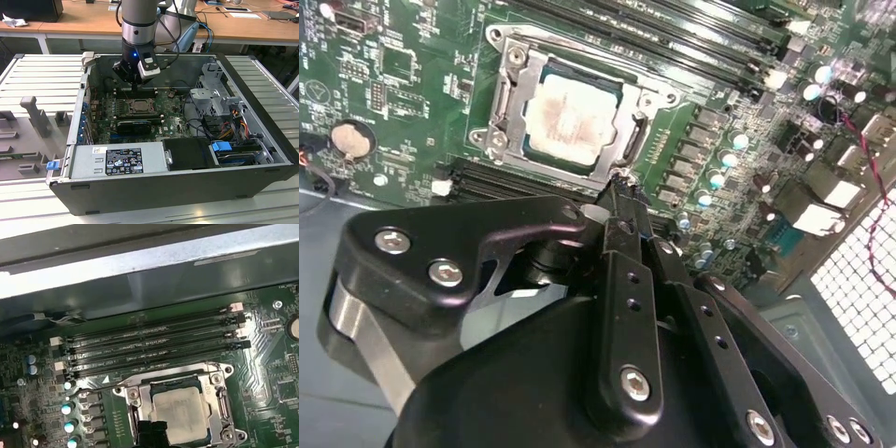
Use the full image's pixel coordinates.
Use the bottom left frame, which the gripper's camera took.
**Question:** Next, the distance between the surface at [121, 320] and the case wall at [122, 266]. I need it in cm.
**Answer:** 14.8 cm

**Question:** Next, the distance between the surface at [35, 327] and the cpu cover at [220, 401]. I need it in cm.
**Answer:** 16.3 cm

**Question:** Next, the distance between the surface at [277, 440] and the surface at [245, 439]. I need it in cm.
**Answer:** 2.7 cm

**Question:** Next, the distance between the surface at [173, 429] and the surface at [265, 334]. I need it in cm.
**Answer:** 11.1 cm

